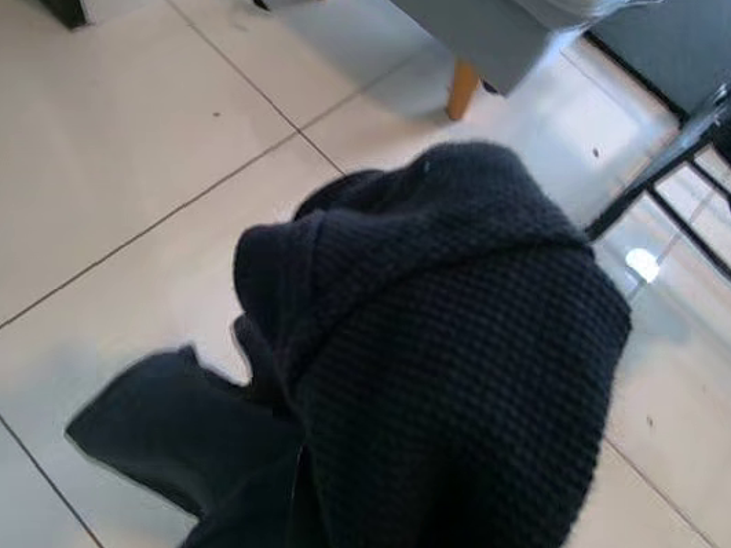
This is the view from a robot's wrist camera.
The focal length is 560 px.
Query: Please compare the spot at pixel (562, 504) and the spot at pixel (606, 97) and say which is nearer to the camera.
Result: The spot at pixel (562, 504)
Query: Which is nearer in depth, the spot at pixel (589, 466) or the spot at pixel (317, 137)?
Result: The spot at pixel (589, 466)
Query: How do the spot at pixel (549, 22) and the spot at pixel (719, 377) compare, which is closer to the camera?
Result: The spot at pixel (549, 22)
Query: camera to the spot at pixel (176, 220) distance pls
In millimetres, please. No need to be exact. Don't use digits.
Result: Eight hundred thirteen millimetres
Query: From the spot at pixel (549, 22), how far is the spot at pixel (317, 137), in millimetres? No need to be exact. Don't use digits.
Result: Three hundred seventy-five millimetres
